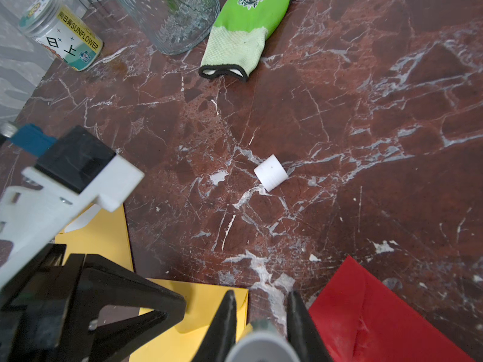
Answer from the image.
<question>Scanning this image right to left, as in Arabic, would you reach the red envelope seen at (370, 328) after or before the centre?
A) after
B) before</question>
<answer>B</answer>
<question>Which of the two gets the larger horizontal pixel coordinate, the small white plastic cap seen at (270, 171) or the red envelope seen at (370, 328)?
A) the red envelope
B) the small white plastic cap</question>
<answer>A</answer>
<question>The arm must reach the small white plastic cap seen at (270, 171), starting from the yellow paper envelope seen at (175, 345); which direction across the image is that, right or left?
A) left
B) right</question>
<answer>B</answer>
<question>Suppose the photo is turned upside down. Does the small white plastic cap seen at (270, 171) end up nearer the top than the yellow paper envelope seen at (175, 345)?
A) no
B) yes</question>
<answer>A</answer>
